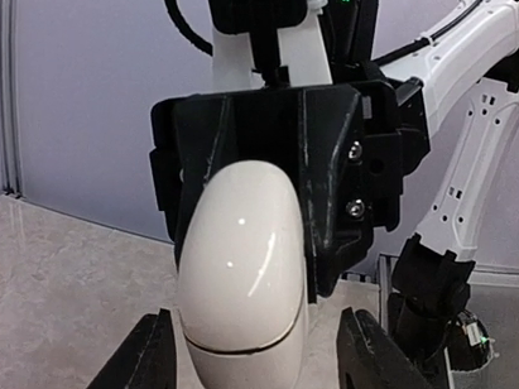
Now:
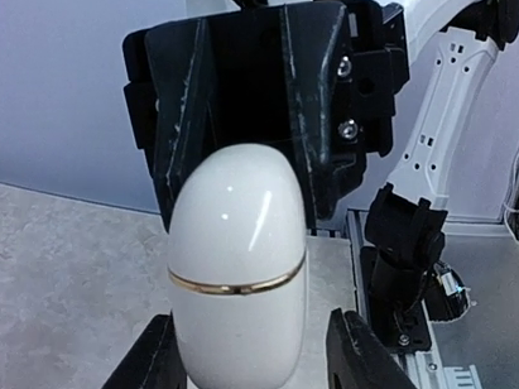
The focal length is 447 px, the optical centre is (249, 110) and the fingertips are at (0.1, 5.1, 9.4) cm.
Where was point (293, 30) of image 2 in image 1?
[309, 116]
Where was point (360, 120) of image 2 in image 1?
[368, 199]
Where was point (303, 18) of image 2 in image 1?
[320, 104]
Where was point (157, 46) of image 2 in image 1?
[184, 118]
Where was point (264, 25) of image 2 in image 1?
[283, 105]
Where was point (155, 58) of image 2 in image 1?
[182, 130]
